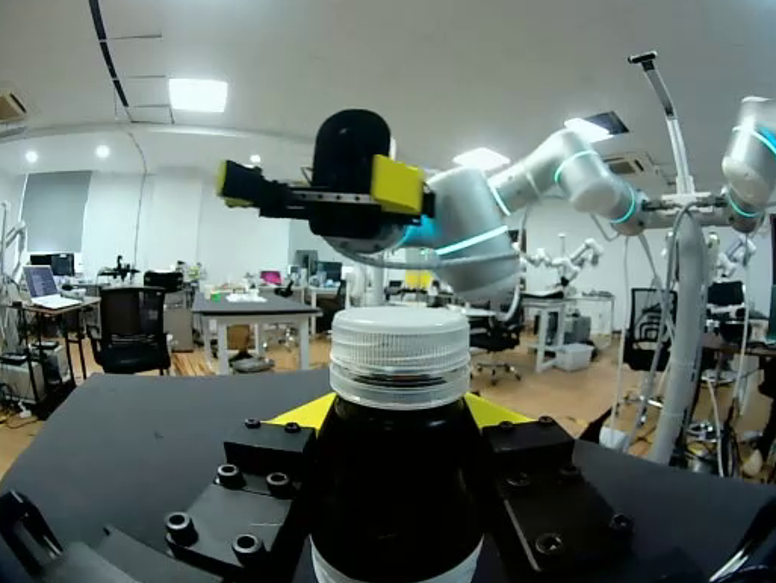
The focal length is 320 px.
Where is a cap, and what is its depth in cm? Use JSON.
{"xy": [400, 356], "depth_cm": 8.7}
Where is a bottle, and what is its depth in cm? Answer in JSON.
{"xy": [397, 505], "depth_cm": 7.6}
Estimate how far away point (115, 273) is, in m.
1.879
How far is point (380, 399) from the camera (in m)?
0.085
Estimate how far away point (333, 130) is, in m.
0.269
